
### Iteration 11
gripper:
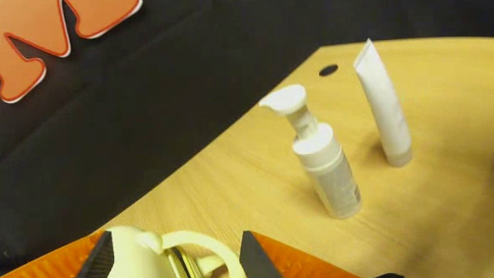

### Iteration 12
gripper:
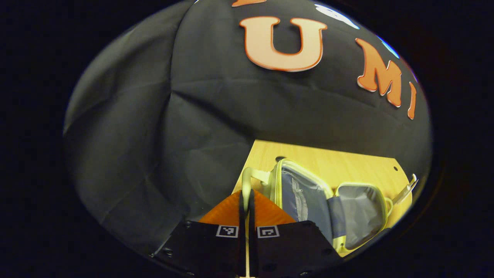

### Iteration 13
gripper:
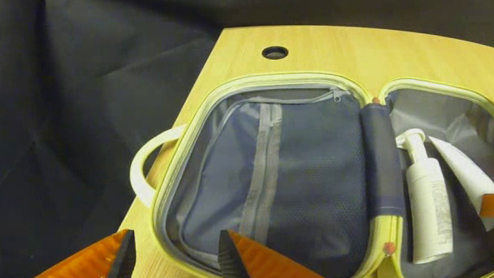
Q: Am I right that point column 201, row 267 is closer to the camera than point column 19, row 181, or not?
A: yep
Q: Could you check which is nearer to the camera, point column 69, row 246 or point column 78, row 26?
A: point column 78, row 26
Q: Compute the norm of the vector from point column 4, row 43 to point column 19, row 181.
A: 415 mm
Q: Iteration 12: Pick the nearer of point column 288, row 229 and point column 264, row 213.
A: point column 288, row 229
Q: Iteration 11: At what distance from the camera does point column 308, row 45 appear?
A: 690 mm
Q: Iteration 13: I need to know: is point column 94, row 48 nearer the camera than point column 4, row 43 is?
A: nope
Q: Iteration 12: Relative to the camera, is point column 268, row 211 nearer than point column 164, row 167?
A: yep
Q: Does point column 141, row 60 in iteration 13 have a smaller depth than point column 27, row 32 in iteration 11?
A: nope
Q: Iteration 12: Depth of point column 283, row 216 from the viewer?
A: 81 mm
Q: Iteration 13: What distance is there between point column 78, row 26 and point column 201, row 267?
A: 701 mm
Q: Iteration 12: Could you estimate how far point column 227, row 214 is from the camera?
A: 85 mm
